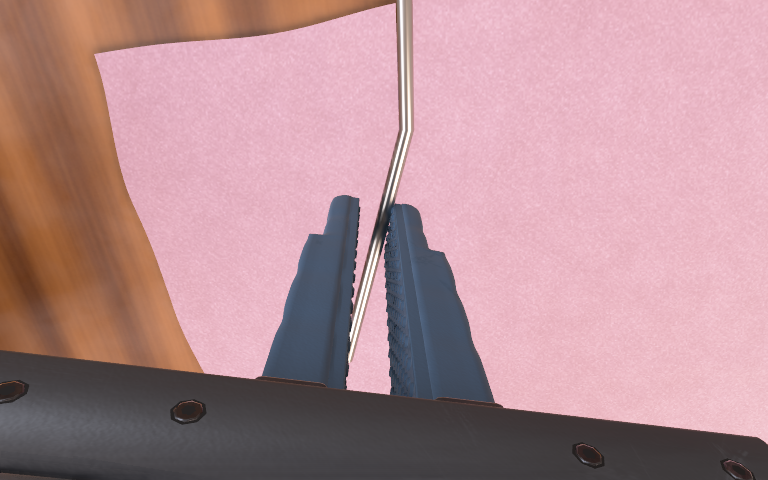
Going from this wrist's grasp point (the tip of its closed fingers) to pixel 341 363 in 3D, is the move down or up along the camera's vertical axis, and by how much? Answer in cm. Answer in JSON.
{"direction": "down", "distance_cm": 3.1}

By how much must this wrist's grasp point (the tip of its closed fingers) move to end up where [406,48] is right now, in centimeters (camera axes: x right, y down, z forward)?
(1.3, -6.3, -3.2)

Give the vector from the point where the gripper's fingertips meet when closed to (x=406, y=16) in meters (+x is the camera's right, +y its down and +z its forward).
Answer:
(0.013, -0.073, -0.036)

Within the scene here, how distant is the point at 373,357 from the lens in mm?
432

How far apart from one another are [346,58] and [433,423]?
0.303 meters

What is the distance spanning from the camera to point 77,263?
0.396 m

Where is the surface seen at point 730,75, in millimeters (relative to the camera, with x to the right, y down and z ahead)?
(241, -114, 342)

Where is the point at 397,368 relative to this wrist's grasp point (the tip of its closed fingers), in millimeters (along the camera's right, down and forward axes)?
(8, 38, -85)

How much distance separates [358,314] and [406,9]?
0.124m

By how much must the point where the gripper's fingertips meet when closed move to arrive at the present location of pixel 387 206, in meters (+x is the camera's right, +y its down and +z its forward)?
(0.006, -0.008, -0.009)

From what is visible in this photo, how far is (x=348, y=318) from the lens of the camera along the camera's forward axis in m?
0.118

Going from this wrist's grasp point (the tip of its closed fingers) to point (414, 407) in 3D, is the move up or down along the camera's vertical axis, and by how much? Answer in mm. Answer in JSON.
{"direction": "down", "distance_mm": 32}

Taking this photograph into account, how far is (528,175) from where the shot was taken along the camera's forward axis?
1.209ft

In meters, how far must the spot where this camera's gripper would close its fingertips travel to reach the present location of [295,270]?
0.203

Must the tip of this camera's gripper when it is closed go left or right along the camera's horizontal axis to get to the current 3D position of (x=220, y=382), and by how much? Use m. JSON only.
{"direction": "left", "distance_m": 0.020}

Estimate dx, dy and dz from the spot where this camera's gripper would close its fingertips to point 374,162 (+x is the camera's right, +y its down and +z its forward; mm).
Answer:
(-2, -52, 155)

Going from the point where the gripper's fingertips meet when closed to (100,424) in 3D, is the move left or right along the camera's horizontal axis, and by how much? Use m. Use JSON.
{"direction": "left", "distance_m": 0.032}

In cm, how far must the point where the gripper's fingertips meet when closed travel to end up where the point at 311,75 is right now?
17.5

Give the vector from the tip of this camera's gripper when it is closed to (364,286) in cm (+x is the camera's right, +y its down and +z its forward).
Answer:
(-0.4, 2.6, 0.5)
